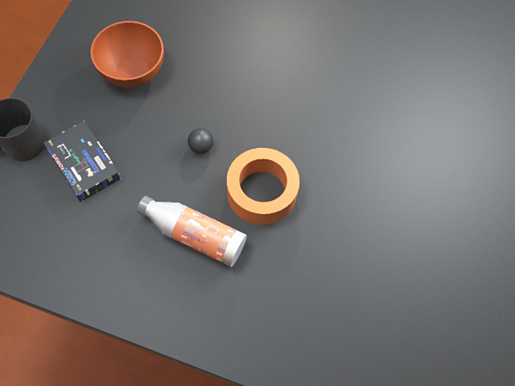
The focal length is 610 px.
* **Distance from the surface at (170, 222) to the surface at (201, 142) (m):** 0.150
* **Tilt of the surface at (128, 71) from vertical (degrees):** 90
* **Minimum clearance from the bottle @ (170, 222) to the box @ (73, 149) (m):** 0.064
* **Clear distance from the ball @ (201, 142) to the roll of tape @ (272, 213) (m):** 0.053
